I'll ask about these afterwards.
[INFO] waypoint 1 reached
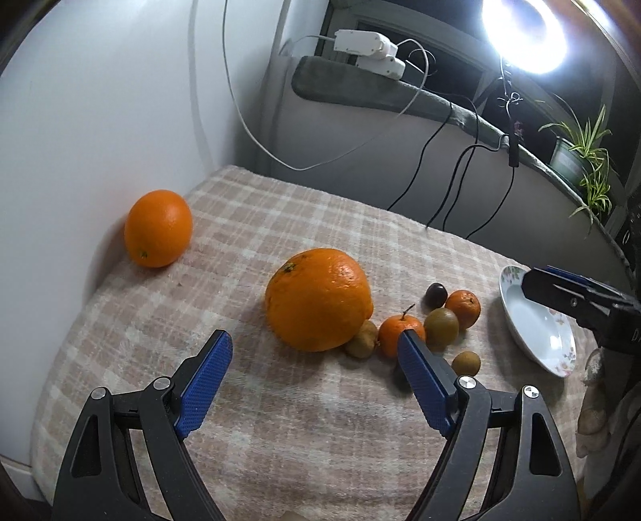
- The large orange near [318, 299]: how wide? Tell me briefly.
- About 70 millimetres.
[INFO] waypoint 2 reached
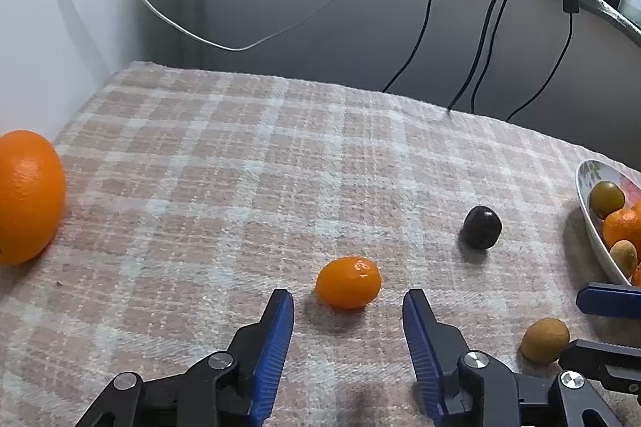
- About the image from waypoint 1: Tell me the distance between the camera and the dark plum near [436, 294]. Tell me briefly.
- The dark plum near [436, 294] sits about 219 millimetres away.
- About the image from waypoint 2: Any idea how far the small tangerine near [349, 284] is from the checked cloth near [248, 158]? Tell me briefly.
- My estimate is 107 millimetres.
